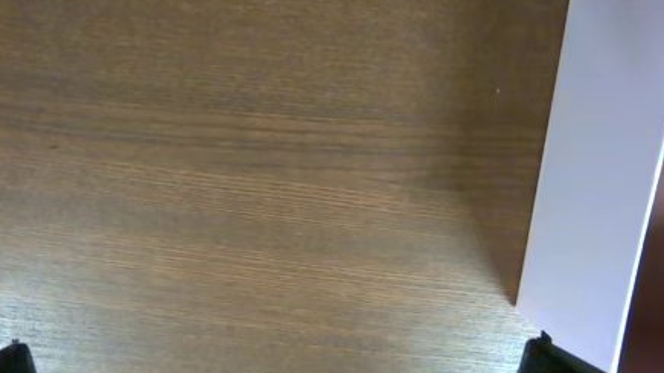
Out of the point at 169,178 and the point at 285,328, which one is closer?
the point at 169,178

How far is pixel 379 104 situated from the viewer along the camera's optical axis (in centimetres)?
29.4

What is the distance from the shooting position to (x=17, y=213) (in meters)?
0.29

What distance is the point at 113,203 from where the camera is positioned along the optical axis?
290 mm

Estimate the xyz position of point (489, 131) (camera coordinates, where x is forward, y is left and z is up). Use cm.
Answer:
(30.2, -9.2, 3.2)

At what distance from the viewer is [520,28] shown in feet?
0.96

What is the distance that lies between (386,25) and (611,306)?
0.18 meters

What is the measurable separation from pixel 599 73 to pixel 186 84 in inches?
8.57

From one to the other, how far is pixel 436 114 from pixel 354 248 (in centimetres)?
9.4

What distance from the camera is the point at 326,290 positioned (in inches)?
12.20

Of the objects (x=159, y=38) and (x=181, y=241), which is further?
(x=181, y=241)

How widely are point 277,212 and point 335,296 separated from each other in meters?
0.07

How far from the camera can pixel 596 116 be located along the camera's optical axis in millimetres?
257

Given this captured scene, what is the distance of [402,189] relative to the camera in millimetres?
303

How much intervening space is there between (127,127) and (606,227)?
0.26 m

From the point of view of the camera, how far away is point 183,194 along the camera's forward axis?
0.29 meters

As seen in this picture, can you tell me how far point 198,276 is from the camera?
0.30m

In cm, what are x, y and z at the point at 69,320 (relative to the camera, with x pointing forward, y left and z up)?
(30.0, 16.9, -8.6)

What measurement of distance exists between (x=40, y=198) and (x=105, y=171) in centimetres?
4.5

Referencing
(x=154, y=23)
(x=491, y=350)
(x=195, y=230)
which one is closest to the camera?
(x=154, y=23)

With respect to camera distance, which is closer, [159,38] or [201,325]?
[159,38]

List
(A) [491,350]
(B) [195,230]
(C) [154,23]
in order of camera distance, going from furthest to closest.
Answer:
1. (A) [491,350]
2. (B) [195,230]
3. (C) [154,23]

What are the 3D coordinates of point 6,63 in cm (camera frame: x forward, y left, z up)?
(27.2, 19.1, 7.3)
